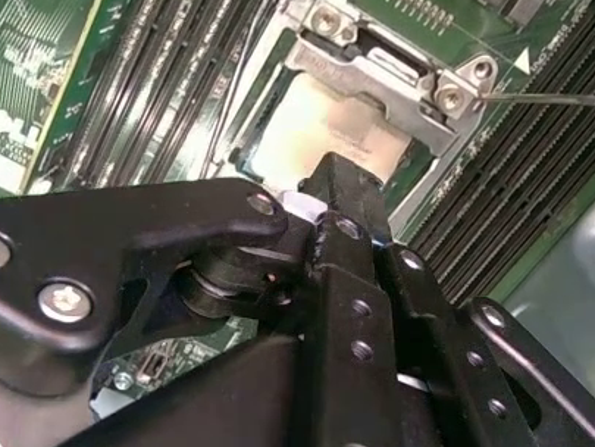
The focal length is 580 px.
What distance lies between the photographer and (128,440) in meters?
0.061

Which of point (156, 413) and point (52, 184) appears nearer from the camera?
point (156, 413)

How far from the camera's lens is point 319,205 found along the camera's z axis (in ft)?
0.457

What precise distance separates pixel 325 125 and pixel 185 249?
4.03 inches

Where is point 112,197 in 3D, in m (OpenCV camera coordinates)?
(-0.029, -0.004, 0.092)

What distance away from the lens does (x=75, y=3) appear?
0.597 ft

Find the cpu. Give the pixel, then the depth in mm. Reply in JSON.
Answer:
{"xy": [307, 127], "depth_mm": 189}

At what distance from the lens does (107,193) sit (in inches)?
3.63

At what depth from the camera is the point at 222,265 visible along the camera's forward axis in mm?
108

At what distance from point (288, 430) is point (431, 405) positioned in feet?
0.095

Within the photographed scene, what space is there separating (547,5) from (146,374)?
7.73 inches

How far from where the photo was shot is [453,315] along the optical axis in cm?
11.0

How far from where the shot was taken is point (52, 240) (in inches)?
3.02

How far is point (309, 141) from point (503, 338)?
0.099 metres

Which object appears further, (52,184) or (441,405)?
(52,184)

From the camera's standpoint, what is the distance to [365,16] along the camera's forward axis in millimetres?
180

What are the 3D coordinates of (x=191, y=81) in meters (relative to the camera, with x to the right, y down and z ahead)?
(-0.035, -0.046, 0.190)
